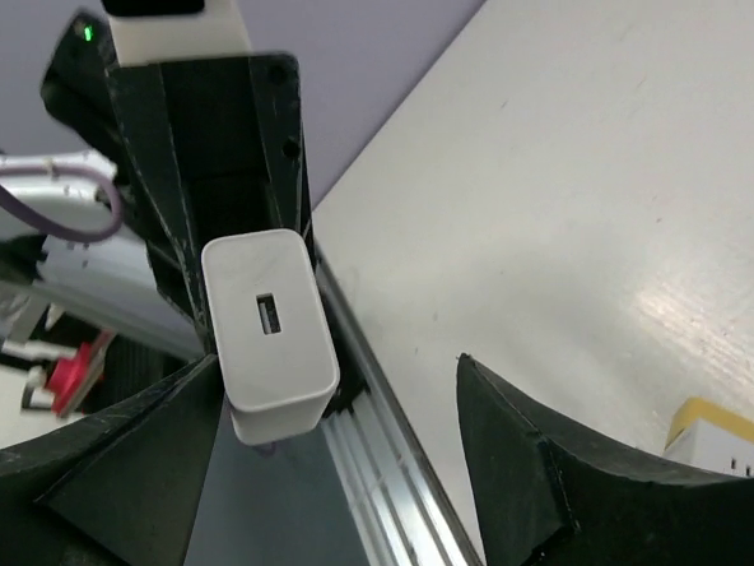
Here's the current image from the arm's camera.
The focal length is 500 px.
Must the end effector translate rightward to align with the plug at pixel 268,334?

No.

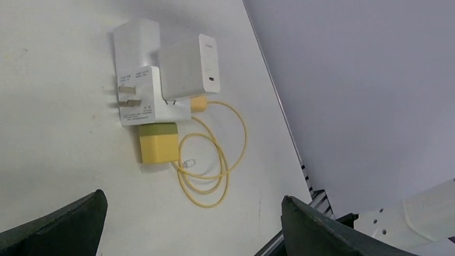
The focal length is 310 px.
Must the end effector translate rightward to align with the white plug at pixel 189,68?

No.

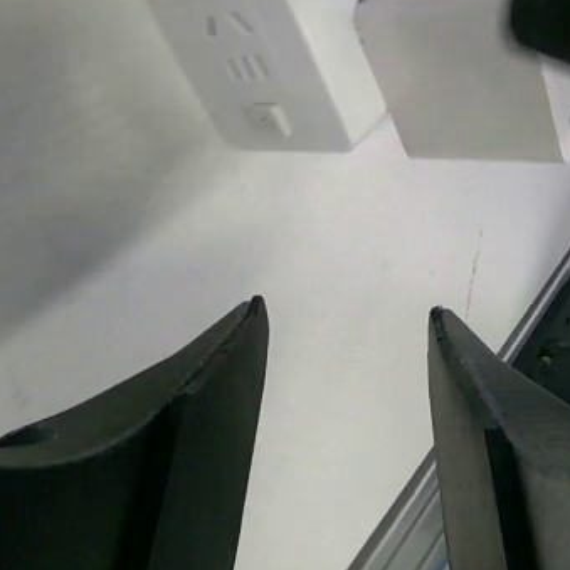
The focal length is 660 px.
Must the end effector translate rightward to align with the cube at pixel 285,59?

No.

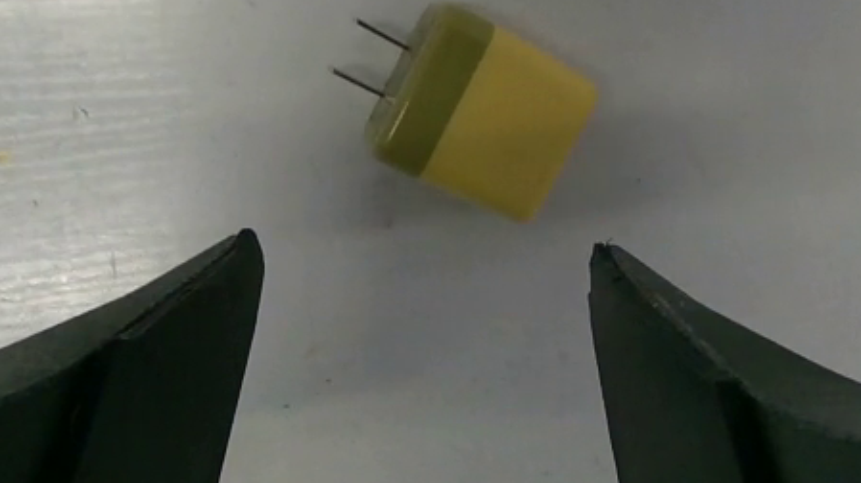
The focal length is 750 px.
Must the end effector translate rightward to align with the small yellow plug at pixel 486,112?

Yes.

